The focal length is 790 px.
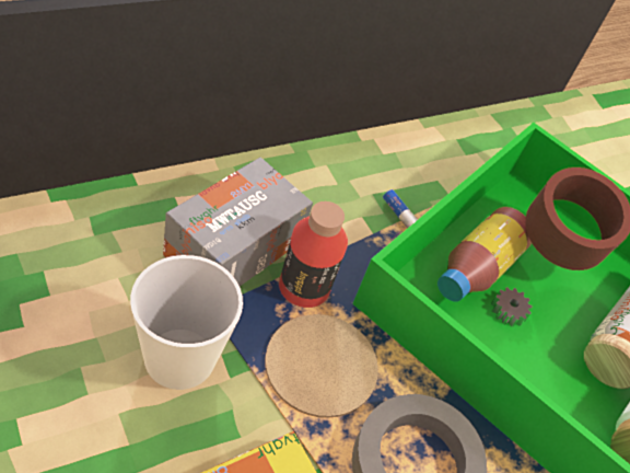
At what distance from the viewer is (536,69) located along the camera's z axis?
1.20 meters

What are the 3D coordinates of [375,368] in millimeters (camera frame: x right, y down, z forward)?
(56, 122, 731)

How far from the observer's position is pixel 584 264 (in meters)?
0.79

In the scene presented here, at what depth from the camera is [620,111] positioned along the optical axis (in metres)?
1.06

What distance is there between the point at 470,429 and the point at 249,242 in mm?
257

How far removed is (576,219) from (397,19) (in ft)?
1.08

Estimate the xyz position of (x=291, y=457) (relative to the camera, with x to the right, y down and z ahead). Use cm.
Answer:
(-1.9, 17.8, 63.9)

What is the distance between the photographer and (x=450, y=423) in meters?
0.69

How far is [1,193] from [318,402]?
47.2cm

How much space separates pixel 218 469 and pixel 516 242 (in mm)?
378

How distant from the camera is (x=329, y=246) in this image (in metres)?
0.70

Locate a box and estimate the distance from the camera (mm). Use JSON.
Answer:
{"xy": [238, 221], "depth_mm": 732}

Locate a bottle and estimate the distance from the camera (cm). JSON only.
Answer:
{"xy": [485, 254], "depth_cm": 77.5}

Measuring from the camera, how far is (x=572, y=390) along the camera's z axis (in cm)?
75.9

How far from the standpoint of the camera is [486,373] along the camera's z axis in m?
0.69

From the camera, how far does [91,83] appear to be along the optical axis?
859 mm
